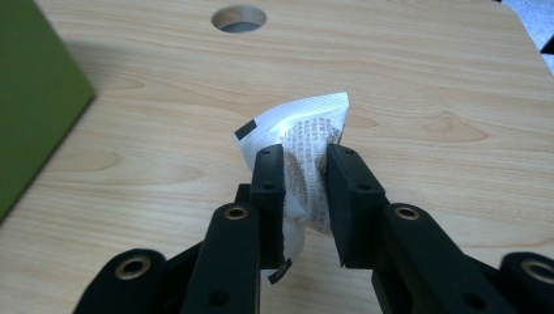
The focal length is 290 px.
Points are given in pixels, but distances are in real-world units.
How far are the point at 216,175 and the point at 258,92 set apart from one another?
0.236 feet

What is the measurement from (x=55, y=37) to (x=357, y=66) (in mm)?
195

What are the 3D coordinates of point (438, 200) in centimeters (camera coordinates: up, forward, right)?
(-2.3, 14.8, 8.5)

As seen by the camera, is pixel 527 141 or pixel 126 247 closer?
pixel 126 247

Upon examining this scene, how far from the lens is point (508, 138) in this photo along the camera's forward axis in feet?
0.571

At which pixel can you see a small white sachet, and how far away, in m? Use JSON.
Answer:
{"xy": [307, 140], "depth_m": 0.106}

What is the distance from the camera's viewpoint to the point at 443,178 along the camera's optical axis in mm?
156

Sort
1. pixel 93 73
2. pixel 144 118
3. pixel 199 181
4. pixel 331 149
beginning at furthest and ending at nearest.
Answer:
pixel 93 73 > pixel 144 118 > pixel 199 181 > pixel 331 149

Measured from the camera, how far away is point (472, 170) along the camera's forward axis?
16.0 centimetres

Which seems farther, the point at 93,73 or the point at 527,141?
the point at 93,73

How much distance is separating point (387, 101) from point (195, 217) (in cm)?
14.4

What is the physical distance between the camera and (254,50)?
8.97 inches

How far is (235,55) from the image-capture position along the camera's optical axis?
0.735 ft

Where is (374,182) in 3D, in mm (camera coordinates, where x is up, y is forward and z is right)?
(-7, 78, 27)

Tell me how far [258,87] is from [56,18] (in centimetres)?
21.0

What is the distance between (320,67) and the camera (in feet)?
0.705

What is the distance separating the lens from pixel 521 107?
0.623ft

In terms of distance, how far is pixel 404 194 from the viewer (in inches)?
5.94
